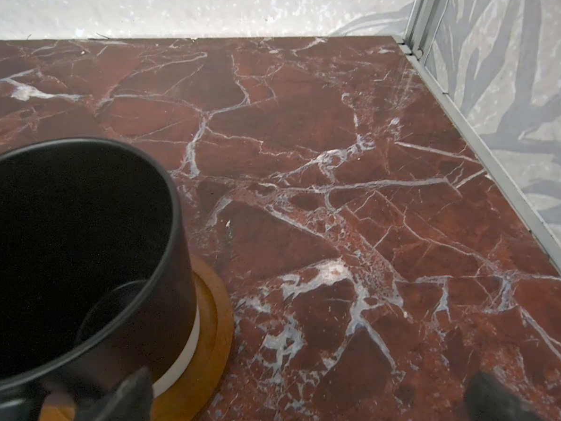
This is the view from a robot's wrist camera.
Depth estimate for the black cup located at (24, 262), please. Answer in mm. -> Approx. 151mm.
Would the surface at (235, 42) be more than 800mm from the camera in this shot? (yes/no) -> No.
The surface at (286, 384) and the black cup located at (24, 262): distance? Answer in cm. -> Approx. 14.2cm.
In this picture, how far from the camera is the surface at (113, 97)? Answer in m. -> Approx. 0.337m.
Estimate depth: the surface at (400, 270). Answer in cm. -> Approx. 23.0cm.
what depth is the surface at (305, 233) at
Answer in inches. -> Approx. 9.7in.
